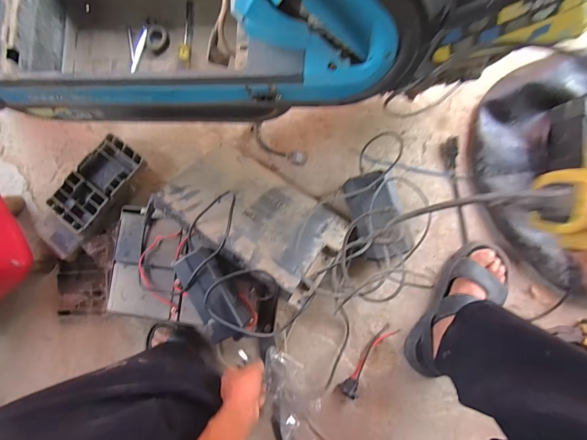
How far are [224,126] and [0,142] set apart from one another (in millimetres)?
574

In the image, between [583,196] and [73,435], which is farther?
[73,435]

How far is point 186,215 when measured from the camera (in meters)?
0.623

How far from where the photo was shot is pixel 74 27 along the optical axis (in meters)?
0.657

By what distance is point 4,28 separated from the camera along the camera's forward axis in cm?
50.8

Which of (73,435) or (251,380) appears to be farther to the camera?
(251,380)

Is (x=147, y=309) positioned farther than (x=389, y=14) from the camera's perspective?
Yes

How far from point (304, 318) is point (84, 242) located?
51.1 centimetres

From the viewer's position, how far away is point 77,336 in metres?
0.747

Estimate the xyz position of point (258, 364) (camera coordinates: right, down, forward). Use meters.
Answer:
(-0.068, 0.269, 0.632)

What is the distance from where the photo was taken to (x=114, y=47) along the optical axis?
0.651 metres

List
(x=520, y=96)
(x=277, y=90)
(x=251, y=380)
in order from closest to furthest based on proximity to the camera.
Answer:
(x=277, y=90) → (x=251, y=380) → (x=520, y=96)

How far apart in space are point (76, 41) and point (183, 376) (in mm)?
695

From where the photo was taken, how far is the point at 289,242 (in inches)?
25.26

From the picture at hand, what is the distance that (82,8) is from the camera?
65.6cm

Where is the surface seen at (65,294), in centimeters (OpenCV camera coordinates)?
(-53.4, 17.4, 75.3)

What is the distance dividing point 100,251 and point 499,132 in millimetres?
904

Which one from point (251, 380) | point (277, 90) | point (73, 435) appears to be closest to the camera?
point (73, 435)

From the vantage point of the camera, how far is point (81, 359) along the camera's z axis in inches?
29.12

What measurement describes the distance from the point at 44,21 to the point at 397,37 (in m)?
0.615

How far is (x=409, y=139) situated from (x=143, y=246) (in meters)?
0.605

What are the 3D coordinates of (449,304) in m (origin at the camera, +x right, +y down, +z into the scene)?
(0.288, 0.158, 0.669)

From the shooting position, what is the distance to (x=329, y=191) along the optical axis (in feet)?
2.493
